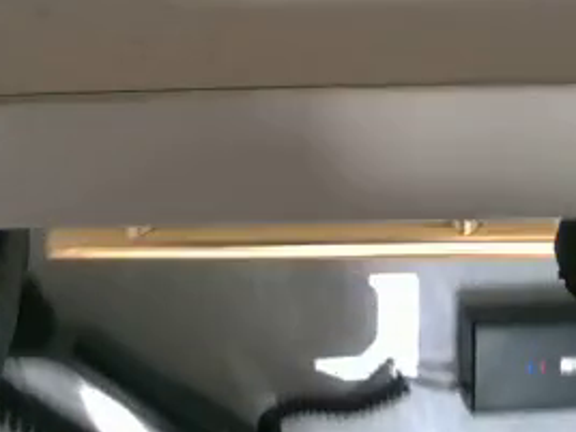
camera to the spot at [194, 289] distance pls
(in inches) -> Estimated at 24.6 inches.
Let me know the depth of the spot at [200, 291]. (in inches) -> Depth: 24.6 inches.
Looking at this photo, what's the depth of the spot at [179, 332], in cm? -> Roughly 63.5 centimetres from the viewpoint.
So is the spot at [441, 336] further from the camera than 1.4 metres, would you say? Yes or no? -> no
